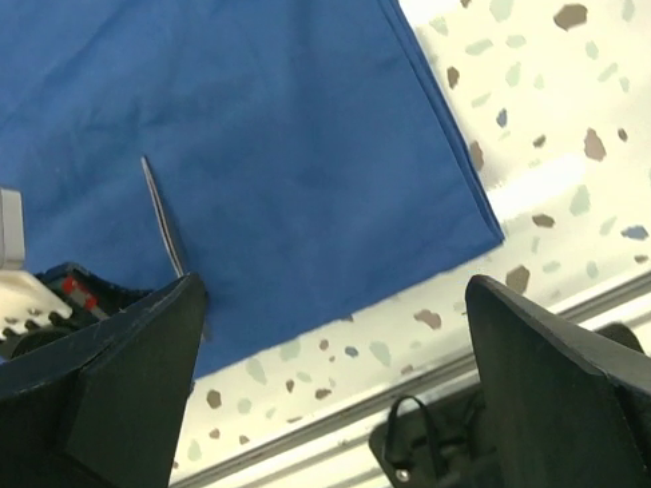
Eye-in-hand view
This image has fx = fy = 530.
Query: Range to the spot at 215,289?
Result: approx. 38.4 centimetres
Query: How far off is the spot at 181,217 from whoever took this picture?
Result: approx. 37.4 centimetres
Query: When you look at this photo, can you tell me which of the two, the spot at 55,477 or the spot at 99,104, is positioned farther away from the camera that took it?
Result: the spot at 99,104
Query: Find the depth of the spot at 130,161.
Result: approx. 36.6 centimetres
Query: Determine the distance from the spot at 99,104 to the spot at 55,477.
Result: approx. 33.0 centimetres
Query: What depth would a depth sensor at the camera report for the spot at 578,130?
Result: approx. 32.1 centimetres
